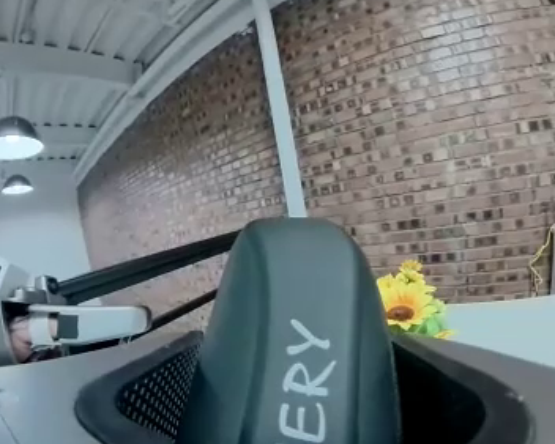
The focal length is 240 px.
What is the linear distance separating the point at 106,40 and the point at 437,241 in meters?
3.095

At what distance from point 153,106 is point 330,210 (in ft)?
6.839

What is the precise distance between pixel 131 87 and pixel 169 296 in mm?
2305

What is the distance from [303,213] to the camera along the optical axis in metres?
1.205

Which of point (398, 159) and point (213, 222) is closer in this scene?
point (398, 159)

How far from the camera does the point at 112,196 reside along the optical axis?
3.009 metres

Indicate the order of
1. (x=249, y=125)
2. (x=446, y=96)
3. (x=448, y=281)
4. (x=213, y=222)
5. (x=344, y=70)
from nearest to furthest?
(x=446, y=96) → (x=448, y=281) → (x=344, y=70) → (x=249, y=125) → (x=213, y=222)

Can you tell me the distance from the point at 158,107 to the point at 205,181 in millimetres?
1048

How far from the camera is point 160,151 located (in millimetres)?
2136

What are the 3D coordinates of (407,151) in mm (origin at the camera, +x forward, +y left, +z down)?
(990, -605, -329)

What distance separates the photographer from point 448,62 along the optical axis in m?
0.798

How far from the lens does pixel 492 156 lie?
2.547 ft

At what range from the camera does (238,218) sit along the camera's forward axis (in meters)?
1.653

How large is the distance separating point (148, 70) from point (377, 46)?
1.930 m

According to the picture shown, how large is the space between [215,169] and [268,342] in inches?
69.68

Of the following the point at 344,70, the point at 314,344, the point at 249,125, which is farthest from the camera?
the point at 249,125

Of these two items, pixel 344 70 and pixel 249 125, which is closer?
pixel 344 70

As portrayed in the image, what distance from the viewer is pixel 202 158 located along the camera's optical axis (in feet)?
5.860

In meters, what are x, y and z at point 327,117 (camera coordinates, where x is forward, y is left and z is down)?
(1.185, -0.262, -0.562)

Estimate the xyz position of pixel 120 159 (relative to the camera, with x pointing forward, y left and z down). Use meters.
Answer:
(2.707, 2.016, -0.787)

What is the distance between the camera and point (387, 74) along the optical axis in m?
0.971

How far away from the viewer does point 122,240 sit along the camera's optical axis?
300.1 cm

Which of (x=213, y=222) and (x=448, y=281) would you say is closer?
(x=448, y=281)
